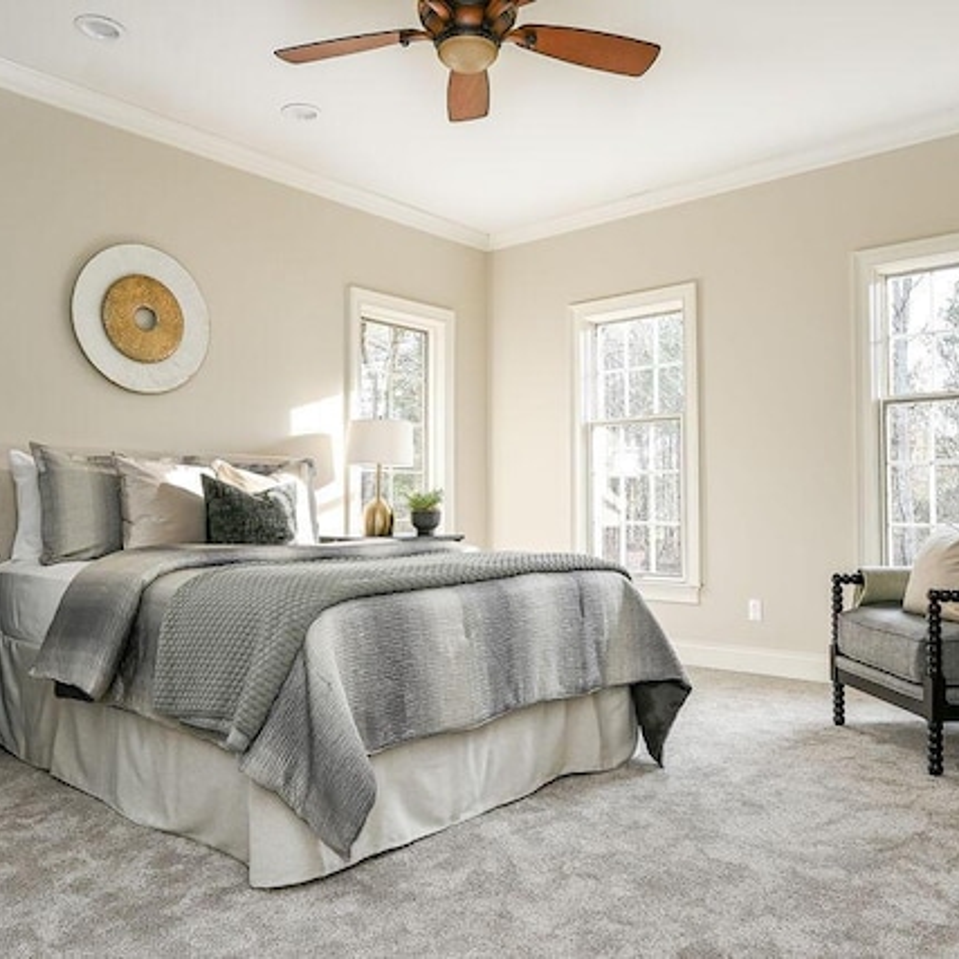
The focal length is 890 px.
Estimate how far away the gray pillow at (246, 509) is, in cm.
360.9
